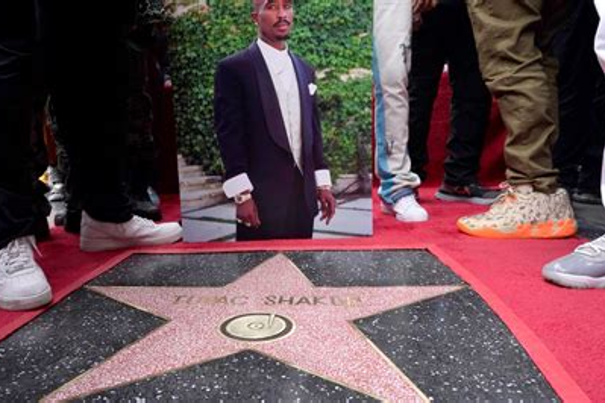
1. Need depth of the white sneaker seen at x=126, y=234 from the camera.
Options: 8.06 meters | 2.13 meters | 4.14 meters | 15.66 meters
2.13 meters
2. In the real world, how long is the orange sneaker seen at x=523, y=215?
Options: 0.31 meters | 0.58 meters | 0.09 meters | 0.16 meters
0.31 meters
